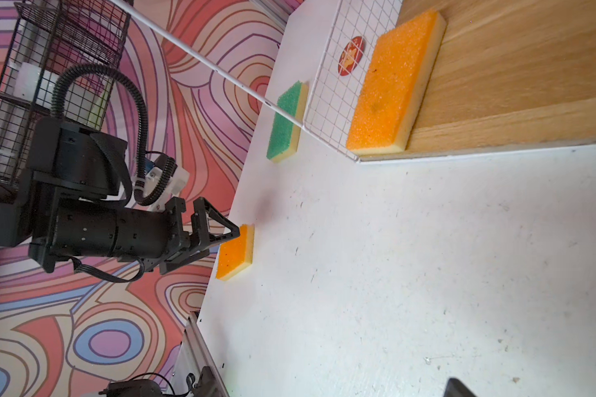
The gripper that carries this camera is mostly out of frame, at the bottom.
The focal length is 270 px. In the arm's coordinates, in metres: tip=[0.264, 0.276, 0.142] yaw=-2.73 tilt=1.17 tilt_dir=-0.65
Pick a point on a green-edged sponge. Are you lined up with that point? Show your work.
Green-edged sponge: pixel (284, 137)
Where the gripper would land if lowered vertically: (481, 388)
Error right in the image ≈ -0.211 m
Error up in the image ≈ 0.341 m
Image right, in the arm's axes = (cos(yaw), sin(yaw)) = (cos(-2.73), sin(-2.73)) = (-0.916, -0.400)
Image up, in the arm's axes = (-sin(yaw), cos(yaw)) = (0.400, -0.916)
Move = error right · image right + error up · image up = -0.211 · (-0.916, -0.400) + 0.341 · (0.400, -0.916) = (0.330, -0.228) m
Goal = tip + move = (0.264, 0.276) + (0.330, -0.228) = (0.594, 0.048) m
Distance to move = √(0.330² + (-0.228)²) = 0.401 m
Lined up (within 0.02 m)? 0.401 ≥ 0.02, so no
